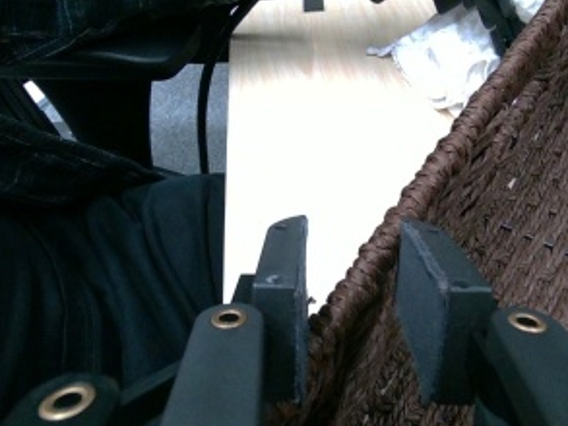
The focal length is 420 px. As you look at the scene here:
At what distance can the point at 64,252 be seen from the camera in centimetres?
30.7

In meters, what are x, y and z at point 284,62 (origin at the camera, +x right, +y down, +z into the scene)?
(0.001, -0.131, 0.369)

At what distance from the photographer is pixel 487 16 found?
0.877 ft

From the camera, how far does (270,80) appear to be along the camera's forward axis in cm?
35.6

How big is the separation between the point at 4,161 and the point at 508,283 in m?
0.302

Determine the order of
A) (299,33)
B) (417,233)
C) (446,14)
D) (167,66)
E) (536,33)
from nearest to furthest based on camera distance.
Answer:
(417,233)
(536,33)
(446,14)
(167,66)
(299,33)

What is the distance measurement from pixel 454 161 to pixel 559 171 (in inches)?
5.62

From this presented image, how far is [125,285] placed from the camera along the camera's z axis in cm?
30.4

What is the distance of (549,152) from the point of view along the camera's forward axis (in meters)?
0.246

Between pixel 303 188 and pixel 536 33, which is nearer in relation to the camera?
pixel 536 33

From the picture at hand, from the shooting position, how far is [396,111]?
314 mm

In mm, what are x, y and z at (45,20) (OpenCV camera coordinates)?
(-175, -142, 322)

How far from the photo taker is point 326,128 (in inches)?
12.25

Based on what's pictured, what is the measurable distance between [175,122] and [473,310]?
1.337 m

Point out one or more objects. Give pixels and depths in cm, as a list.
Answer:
- table [309, 134]: 30.9 cm

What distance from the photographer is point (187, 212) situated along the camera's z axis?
363 mm

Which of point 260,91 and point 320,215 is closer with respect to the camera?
point 320,215

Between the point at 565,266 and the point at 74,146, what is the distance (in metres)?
0.309
